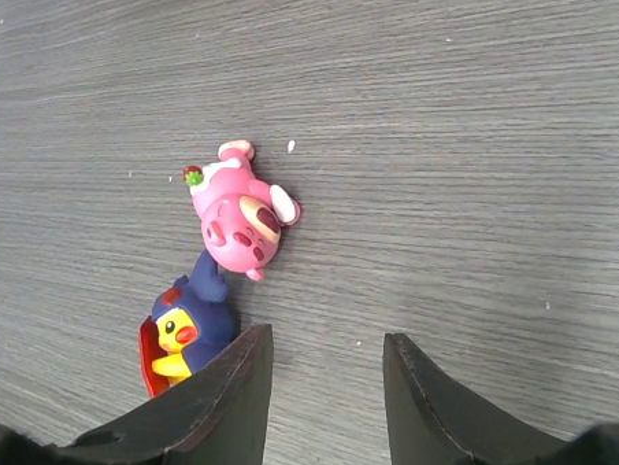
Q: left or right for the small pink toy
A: left
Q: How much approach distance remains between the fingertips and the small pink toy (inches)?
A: 3.3 in
